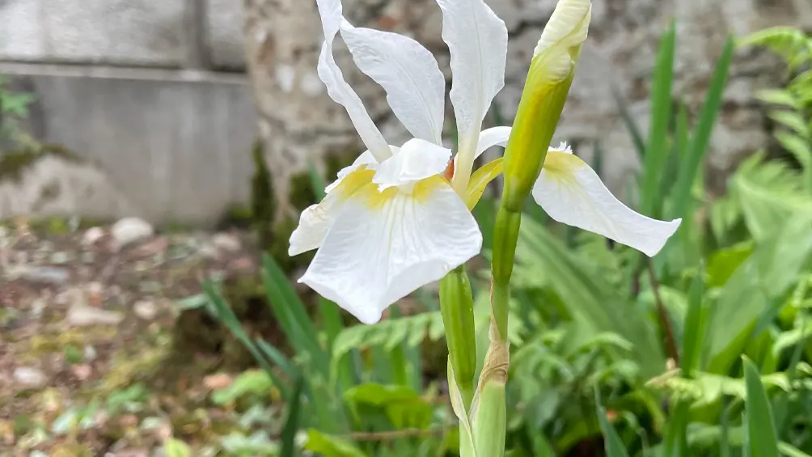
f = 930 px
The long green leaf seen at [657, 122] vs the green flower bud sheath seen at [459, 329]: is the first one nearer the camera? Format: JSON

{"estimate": false}

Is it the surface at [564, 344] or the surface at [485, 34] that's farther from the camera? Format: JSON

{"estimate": "surface at [564, 344]"}

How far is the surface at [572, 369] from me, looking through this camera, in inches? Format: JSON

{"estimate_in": 14.7}

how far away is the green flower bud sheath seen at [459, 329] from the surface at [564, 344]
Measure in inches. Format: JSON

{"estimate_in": 7.1}

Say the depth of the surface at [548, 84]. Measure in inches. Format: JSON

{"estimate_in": 8.1}

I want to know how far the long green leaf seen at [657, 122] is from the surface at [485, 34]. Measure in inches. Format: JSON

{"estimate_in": 7.5}

